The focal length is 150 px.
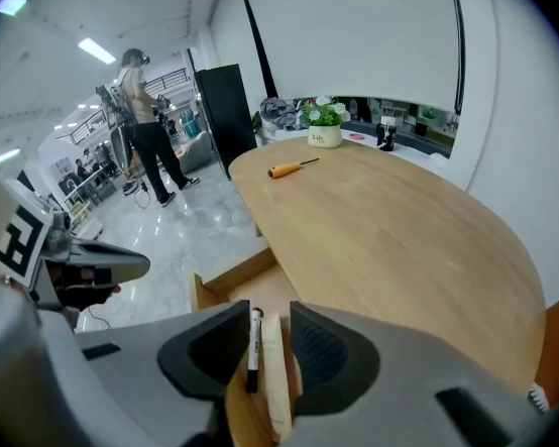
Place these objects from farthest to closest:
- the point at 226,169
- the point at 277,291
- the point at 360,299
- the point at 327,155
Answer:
the point at 226,169
the point at 327,155
the point at 277,291
the point at 360,299

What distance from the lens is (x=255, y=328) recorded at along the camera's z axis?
222 mm

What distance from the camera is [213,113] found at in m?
1.11

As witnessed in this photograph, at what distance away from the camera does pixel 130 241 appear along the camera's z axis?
1.06 meters

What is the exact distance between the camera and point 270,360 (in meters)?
0.18

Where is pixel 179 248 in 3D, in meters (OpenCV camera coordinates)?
(-0.682, 0.171, 0.904)

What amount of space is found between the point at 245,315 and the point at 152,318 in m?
0.89

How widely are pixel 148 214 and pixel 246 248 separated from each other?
4.602 ft

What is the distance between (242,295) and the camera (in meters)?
0.29

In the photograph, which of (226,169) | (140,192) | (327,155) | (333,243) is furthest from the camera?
(140,192)

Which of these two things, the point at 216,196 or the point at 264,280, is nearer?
the point at 264,280

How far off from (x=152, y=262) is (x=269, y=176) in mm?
1042

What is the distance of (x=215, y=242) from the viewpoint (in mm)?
899

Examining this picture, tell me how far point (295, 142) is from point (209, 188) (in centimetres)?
121.2

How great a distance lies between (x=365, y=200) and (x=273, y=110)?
1273 mm

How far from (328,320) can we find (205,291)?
0.867ft

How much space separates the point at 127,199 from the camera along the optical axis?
1.98 meters

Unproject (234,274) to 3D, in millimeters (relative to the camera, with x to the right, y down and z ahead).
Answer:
(-91, 105, 292)

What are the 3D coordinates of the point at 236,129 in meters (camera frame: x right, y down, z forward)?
(-0.401, -0.907, 1.300)

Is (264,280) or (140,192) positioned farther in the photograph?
(140,192)

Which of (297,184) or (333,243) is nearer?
(333,243)

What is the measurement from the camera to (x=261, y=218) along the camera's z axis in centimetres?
28.6

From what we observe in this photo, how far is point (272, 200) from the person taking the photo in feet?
1.07
